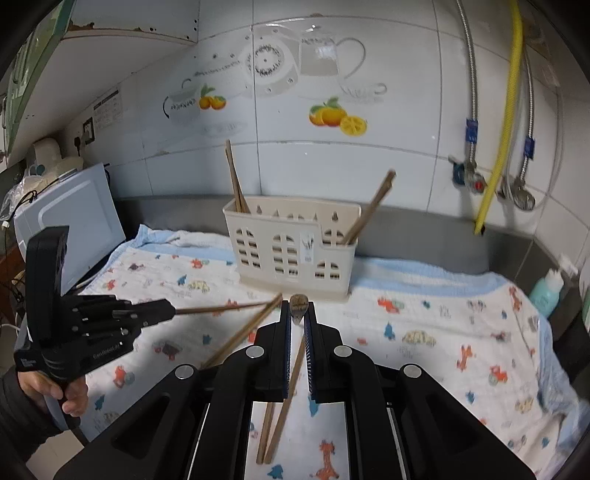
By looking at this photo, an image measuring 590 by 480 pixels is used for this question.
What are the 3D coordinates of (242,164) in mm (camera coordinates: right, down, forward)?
(-104, -174, 422)

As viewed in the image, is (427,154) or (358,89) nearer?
(358,89)

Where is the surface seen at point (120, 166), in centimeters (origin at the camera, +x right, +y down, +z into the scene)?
(-52.1, -25.2, 49.5)

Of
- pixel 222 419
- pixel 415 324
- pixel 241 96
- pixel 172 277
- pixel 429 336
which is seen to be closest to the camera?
pixel 222 419

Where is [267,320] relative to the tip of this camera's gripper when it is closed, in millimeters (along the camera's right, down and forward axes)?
(-41, 67, 200)

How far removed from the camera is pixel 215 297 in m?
0.37

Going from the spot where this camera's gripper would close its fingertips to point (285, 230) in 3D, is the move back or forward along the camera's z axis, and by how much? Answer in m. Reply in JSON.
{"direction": "forward", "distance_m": 0.169}

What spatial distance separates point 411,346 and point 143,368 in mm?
384

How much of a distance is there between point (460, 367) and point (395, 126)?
0.39 m

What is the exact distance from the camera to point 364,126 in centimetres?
33.0

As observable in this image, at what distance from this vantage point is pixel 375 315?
326 millimetres

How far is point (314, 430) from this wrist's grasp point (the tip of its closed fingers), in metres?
0.17

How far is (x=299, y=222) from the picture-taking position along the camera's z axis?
0.933 feet

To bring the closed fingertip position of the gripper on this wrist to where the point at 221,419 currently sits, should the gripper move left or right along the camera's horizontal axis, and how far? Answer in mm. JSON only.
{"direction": "left", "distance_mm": 21}

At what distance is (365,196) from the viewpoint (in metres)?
0.40

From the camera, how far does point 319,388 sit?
0.06 metres

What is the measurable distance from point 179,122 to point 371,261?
0.50 metres

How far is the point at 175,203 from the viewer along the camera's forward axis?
482 mm

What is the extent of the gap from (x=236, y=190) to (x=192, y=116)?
0.23 m

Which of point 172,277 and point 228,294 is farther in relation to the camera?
point 172,277

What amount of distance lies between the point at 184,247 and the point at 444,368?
1.860ft

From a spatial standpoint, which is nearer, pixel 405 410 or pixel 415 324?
pixel 405 410

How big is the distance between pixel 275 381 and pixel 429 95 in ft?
1.41

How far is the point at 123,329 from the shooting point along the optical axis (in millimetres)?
141

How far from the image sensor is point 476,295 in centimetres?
33.1

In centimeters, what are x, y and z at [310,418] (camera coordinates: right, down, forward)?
(1.8, 18.6, 20.3)

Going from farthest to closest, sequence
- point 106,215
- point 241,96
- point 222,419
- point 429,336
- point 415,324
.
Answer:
point 106,215 > point 241,96 > point 415,324 > point 429,336 > point 222,419
